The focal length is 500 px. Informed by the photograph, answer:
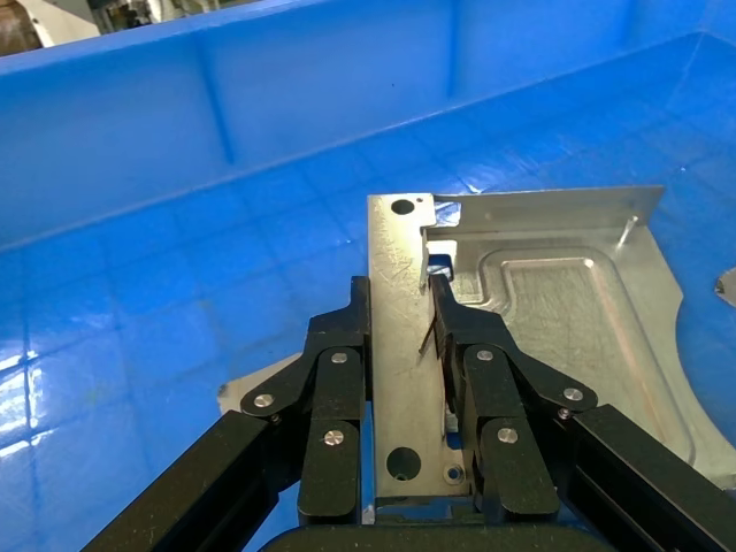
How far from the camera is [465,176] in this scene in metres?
0.36

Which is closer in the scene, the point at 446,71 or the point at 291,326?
the point at 291,326

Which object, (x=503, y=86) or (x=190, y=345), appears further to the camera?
(x=503, y=86)

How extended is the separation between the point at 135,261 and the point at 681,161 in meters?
0.39

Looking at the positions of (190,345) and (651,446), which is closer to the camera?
(651,446)

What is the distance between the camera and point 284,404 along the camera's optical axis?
10.7 cm

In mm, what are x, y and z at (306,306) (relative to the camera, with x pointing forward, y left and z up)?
(286, 35, -17)

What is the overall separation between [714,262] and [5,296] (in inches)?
16.91

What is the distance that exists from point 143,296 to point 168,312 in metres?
0.02

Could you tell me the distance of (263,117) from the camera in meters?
0.35

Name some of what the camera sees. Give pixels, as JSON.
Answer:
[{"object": "embossed plate", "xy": [580, 323]}]

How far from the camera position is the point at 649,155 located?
0.37m

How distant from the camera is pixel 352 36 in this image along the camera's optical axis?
339 millimetres

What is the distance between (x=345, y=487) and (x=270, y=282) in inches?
8.78

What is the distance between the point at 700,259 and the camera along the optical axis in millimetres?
302

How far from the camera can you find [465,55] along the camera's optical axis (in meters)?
0.39

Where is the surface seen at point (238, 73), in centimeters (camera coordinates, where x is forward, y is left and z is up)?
(32.1, 8.3, 13.0)

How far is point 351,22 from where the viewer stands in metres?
0.33
